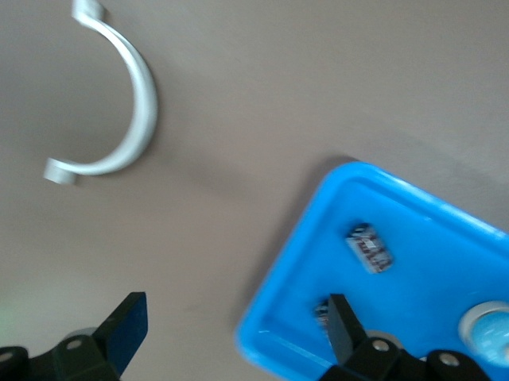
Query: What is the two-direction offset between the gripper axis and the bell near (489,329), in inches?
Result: Right by 9.9 in, down by 3.7 in
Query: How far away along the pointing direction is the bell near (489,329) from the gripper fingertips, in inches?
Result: 5.8 in
